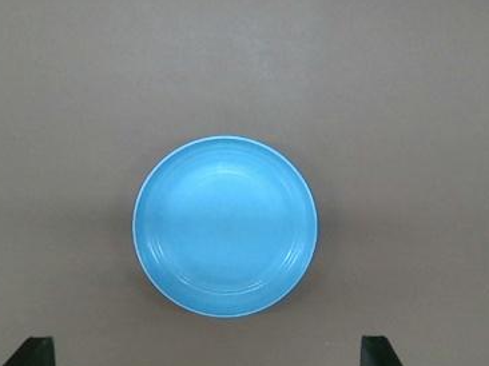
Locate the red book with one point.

Not in frame.

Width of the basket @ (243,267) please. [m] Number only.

Basket not found.

